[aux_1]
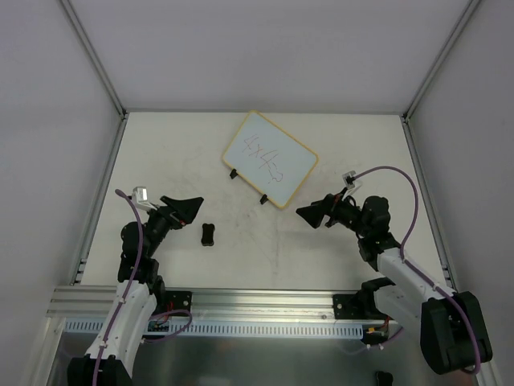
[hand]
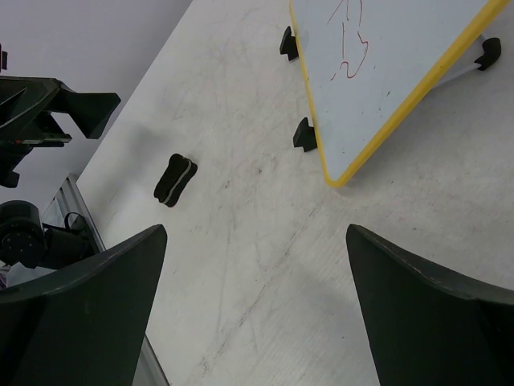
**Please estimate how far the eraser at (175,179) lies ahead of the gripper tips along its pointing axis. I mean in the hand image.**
0.210 m

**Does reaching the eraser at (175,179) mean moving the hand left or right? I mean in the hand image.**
left

